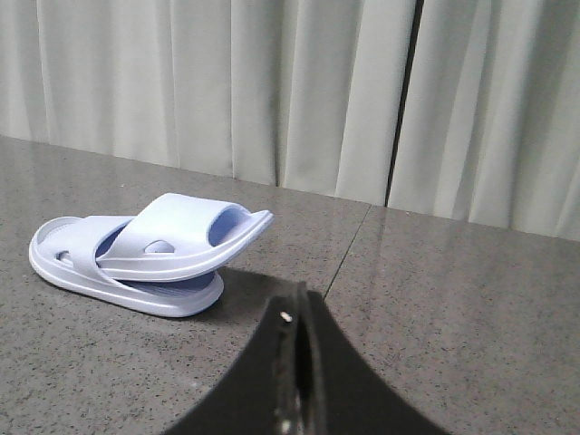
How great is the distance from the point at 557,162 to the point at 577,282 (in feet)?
0.64

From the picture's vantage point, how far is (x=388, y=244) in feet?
2.04

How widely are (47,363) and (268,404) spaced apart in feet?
1.19

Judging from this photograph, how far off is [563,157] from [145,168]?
2.324ft

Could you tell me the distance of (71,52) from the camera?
877 millimetres

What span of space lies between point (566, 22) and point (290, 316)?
68.7 centimetres

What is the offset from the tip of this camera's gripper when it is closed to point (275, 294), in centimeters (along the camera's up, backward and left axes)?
(-6.2, -36.3, 1.6)

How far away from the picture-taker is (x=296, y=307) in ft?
0.34

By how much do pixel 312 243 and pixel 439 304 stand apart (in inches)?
7.29

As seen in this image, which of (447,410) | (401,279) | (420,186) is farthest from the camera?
(420,186)

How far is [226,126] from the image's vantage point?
815 mm

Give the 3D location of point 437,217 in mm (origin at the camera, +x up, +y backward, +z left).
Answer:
(-16, -735, -246)

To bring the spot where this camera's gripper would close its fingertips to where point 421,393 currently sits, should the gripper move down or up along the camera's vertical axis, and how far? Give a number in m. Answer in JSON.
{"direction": "down", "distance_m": 0.118}

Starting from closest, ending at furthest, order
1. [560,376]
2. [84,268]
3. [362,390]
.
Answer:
[362,390], [560,376], [84,268]

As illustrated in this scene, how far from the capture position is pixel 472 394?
36.4 cm

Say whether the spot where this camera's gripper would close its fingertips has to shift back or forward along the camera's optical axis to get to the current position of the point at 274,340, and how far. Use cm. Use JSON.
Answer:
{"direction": "back", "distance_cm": 2.8}

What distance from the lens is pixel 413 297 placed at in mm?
495

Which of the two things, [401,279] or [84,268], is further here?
[401,279]

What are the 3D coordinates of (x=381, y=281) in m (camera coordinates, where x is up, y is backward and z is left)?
(-0.087, -0.524, -0.110)

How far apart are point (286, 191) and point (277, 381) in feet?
2.36

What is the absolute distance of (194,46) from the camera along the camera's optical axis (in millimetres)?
784

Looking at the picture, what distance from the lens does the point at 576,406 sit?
0.36 meters

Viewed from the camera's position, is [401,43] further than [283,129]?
No

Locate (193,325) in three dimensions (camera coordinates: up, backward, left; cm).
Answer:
(-11.1, -42.0, 8.8)

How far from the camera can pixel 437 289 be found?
1.691 ft

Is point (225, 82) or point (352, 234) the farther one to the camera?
point (225, 82)

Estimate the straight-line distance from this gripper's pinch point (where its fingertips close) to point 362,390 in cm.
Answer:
4.6
